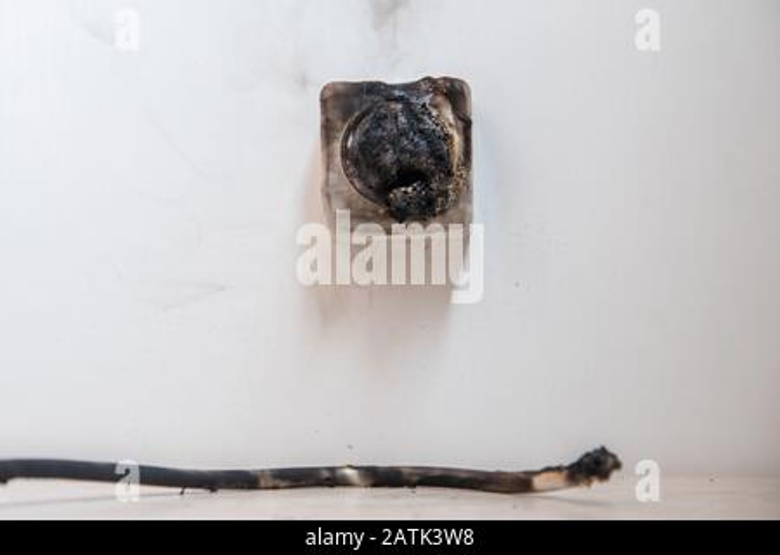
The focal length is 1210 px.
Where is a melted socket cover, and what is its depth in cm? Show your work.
Pixel: (397, 151)
Edge pixels: (323, 127), (470, 174)
Size in pixels = sqrt((470 - 323)^2 + (174 - 127)^2) = 154 px
Actual size: about 7.4 cm
Depth = focal length * actual size / size in pixels = 1210 * 7.4 / 154 = 58.1 cm
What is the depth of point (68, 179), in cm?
63.0
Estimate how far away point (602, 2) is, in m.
0.62
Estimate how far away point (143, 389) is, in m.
0.62
